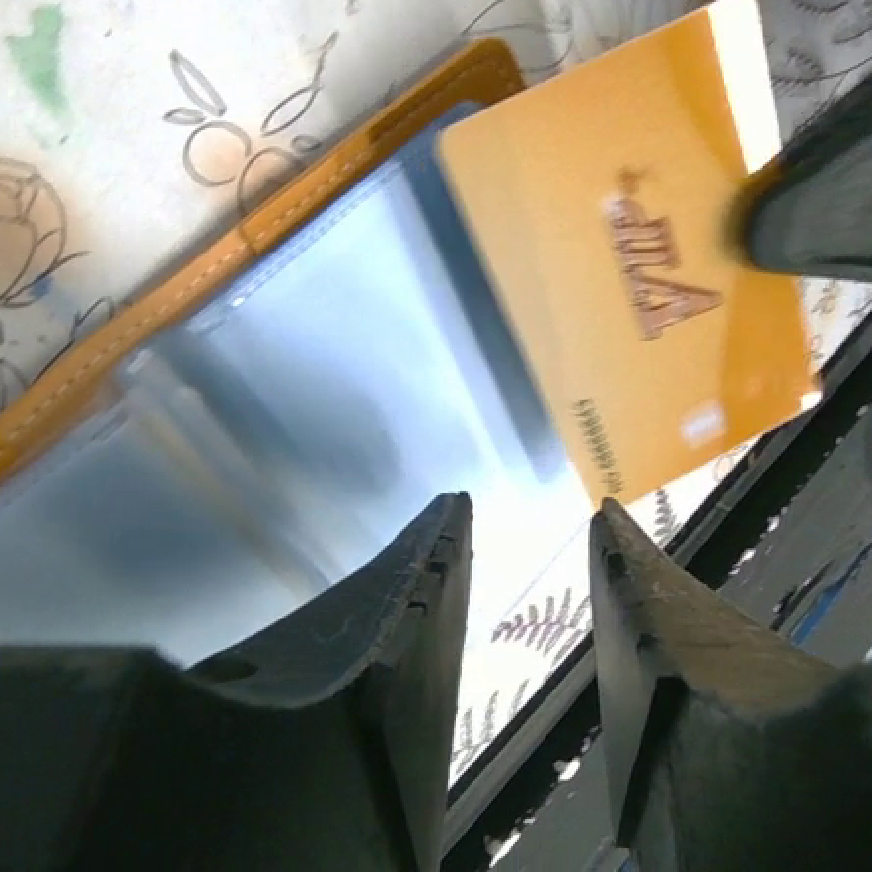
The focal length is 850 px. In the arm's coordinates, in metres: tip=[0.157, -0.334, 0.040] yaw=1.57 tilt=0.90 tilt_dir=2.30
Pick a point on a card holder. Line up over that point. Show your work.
Card holder: at (66, 427)
Going straight down, the gripper lands at: (457, 481)
Offset right in the picture ≈ -0.064 m
Offset up in the picture ≈ 0.025 m
Picture right, in the arm's axes = (cos(yaw), sin(yaw)) = (cos(1.57), sin(1.57)) = (0.001, 1.000)
Picture up, in the arm's axes = (-sin(yaw), cos(yaw)) = (-1.000, 0.001)
Move = offset right · picture right + offset up · picture up = -0.064 · (0.001, 1.000) + 0.025 · (-1.000, 0.001) = (-0.025, -0.064) m
New position = tip + move = (0.157, -0.334) + (-0.025, -0.064) = (0.132, -0.398) m
Length of the move = √((-0.025)² + (-0.064)²) = 0.069 m
Lined up to begin with (within 0.02 m)? 0.069 ≥ 0.02, so no
